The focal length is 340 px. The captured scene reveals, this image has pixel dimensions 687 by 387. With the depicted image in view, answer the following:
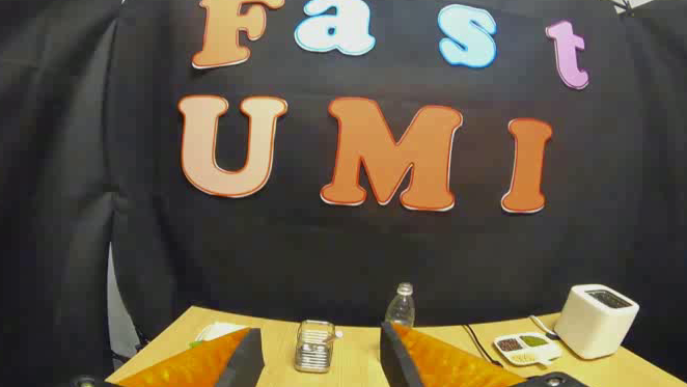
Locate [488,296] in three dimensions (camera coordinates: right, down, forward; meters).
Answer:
(0.431, 0.351, 0.879)

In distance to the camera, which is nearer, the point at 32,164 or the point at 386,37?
the point at 32,164

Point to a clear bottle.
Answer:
(401, 305)

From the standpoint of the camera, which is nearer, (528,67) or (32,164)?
(32,164)

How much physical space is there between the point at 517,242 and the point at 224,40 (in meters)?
1.074

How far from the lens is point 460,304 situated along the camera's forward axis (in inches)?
34.65

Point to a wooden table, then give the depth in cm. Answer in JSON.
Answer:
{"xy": [360, 382], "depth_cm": 55.8}

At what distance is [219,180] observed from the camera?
85.5cm

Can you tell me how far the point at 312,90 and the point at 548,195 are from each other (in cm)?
76.0

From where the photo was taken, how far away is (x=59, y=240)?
63.6 cm

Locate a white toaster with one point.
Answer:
[596,320]

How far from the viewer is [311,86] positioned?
847mm

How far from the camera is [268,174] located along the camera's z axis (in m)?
0.862

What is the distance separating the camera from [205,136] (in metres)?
0.841

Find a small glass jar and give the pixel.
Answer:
(314, 346)

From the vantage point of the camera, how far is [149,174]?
2.774 ft

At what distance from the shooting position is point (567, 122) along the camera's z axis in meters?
0.811

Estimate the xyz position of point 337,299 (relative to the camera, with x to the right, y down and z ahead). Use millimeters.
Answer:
(-12, 340, 895)

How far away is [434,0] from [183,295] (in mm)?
1264

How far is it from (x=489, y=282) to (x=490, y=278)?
0.048 ft

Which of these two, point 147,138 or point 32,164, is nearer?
point 32,164
